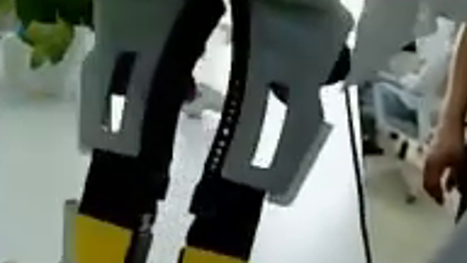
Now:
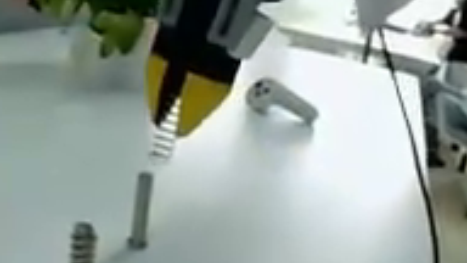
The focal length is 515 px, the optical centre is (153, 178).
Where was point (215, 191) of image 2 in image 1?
hidden
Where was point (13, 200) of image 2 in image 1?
out of view
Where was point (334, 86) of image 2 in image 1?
hidden
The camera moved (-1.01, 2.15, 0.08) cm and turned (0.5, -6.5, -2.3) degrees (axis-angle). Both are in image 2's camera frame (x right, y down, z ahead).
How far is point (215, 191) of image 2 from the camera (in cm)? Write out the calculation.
In image 1: hidden, so can't triangulate
Estimated depth ≈ 51.4 cm
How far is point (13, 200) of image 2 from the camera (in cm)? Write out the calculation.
In image 1: out of view, so can't triangulate
Estimated depth ≈ 44.3 cm
